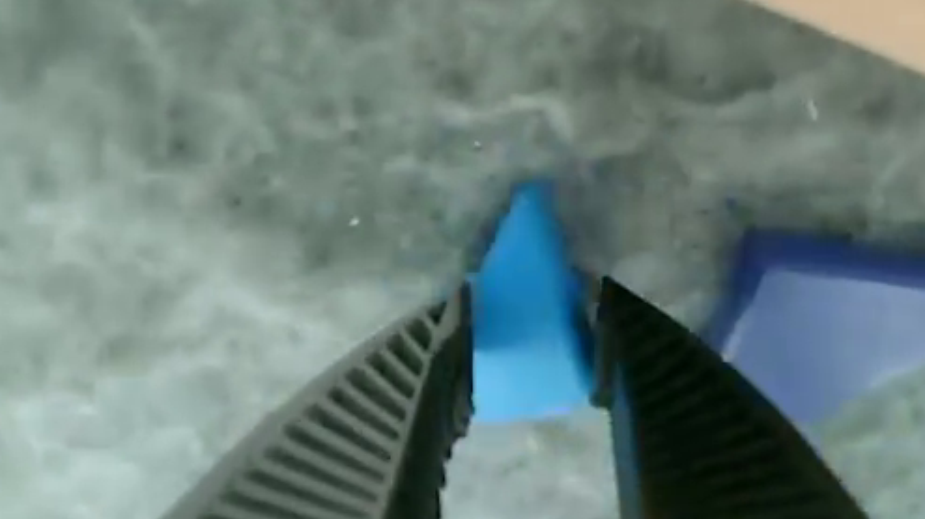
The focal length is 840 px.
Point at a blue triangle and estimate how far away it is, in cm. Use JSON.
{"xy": [529, 342], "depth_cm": 12.1}
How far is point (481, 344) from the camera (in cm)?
12.2
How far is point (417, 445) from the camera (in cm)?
9.5
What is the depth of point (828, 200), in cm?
12.8
